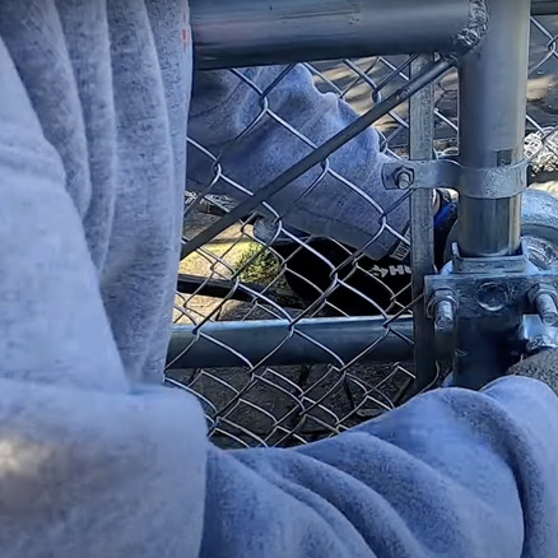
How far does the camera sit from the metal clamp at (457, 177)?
101.2 cm
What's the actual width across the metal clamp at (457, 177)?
1.8 cm
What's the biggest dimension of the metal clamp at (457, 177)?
10.0 cm
